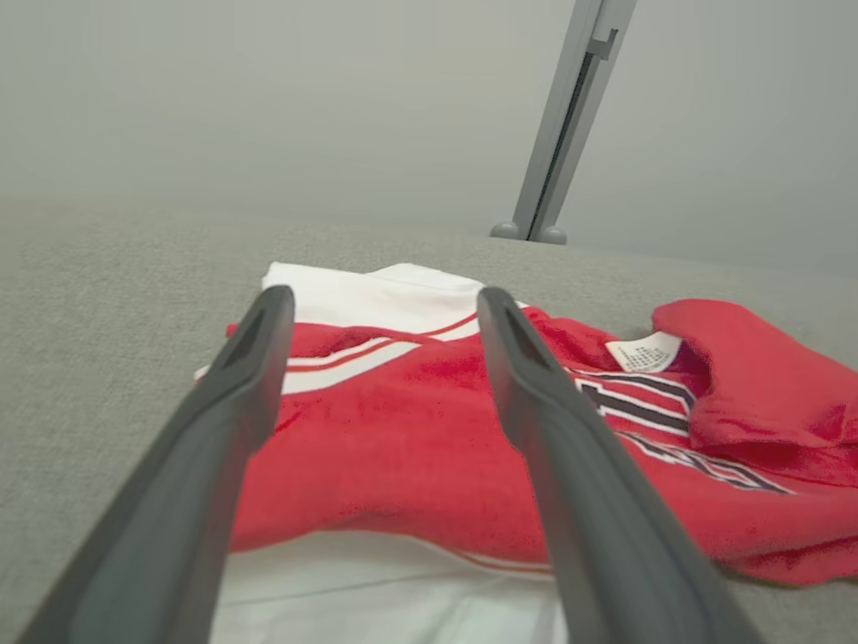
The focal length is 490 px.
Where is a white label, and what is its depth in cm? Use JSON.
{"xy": [647, 355], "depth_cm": 23.3}
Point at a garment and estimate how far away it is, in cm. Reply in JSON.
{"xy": [830, 479], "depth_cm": 18.5}
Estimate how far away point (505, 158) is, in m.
0.65
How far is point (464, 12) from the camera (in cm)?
55.4
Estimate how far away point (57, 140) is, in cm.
63.4
